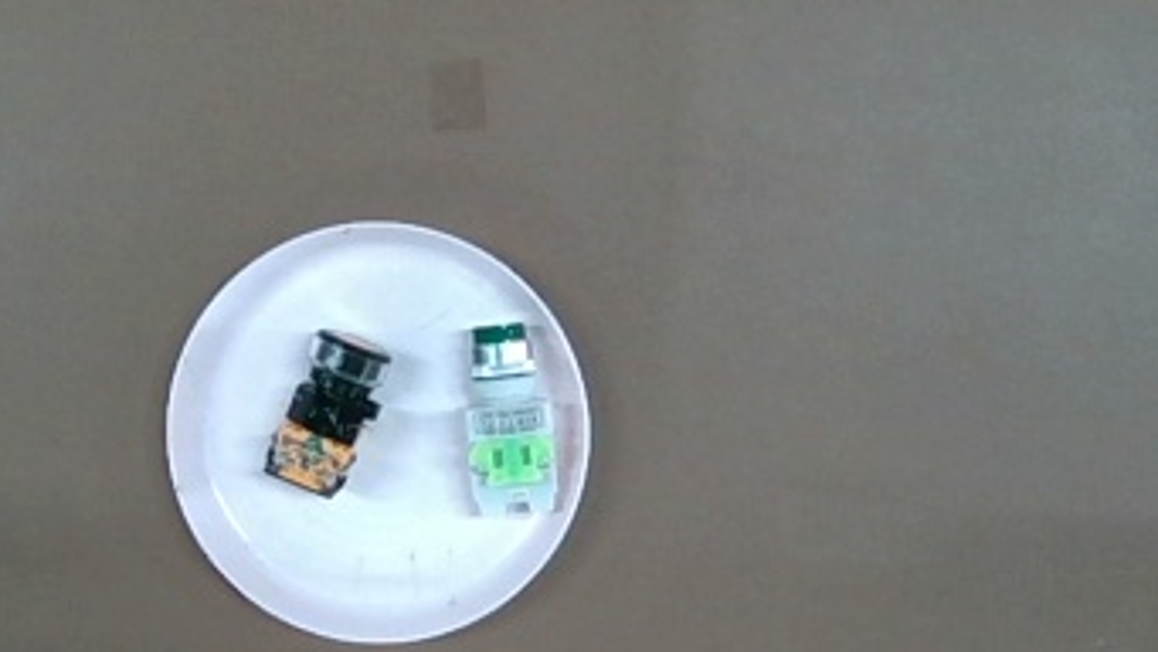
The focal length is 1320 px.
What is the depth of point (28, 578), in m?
0.60
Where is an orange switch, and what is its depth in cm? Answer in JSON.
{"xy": [327, 409], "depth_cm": 56.2}
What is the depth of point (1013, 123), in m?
0.57
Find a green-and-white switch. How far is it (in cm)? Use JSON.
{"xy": [511, 422], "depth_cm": 56.0}
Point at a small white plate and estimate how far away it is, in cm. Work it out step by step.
Position in the image: (375, 582)
Opposite edges: (168, 432), (592, 432)
Span in pixels = 592 − 168 = 424 px
Actual span ≈ 18.6 cm
Distance = focal length × actual span ÷ span in pixels = 1320 × 18.6 ÷ 424 = 57.9 cm
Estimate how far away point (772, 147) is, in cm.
57.0
